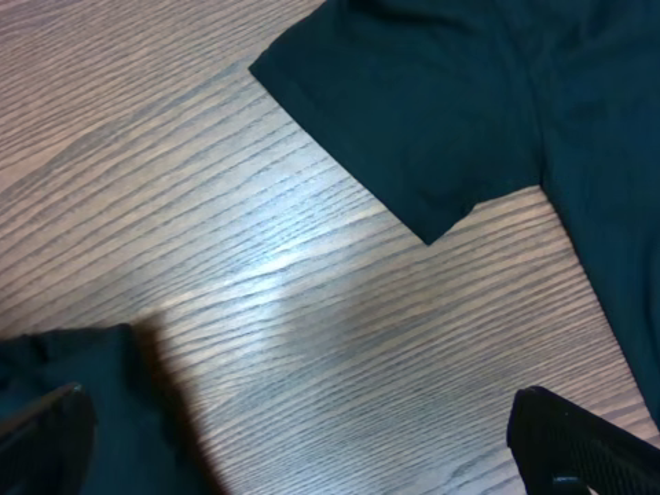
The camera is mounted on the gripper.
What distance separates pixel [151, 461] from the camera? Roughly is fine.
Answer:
248mm
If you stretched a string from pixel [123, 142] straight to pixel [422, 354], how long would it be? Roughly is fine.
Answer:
232mm
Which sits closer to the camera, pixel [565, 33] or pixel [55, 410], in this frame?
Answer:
Pixel [55, 410]
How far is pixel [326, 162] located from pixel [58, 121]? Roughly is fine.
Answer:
178mm
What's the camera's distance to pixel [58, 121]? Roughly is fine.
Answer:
279mm
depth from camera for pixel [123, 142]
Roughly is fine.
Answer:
279mm
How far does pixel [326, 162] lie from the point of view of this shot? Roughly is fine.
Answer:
278mm
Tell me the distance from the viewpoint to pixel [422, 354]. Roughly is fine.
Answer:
277mm
